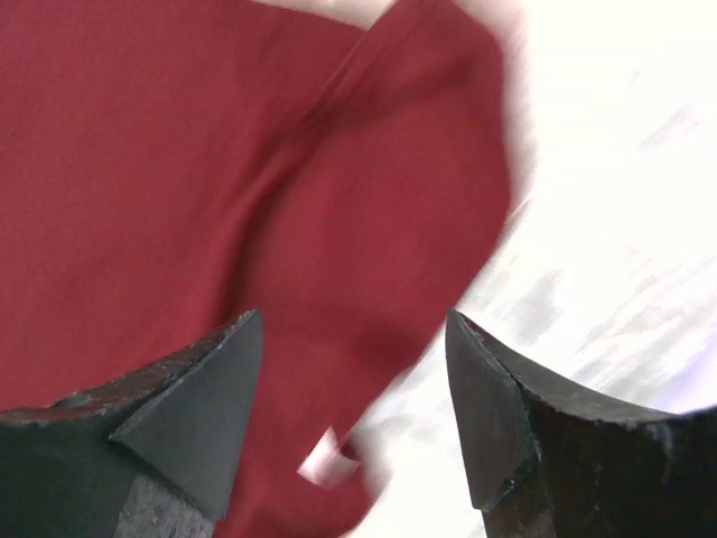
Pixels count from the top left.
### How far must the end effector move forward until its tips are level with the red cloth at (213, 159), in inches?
5.4 inches

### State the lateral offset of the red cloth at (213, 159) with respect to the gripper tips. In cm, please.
8.8 centimetres to the left

